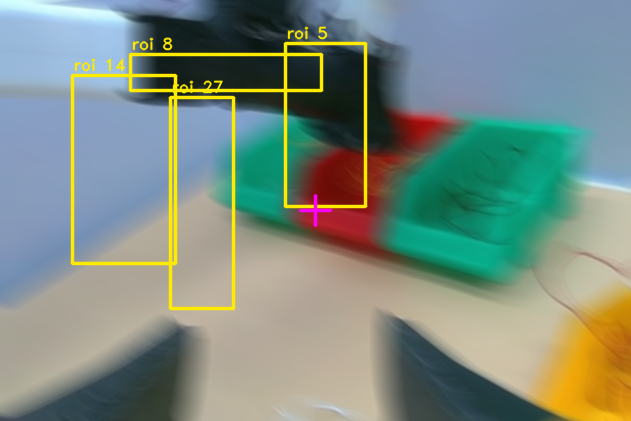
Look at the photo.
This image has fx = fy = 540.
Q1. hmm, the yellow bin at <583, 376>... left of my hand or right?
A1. Right

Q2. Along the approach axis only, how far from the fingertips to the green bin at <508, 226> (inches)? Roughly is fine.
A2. 9 inches

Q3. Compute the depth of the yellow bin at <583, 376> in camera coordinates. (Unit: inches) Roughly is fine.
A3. 13 inches

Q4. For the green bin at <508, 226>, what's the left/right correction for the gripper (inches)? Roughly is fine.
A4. 7 inches right

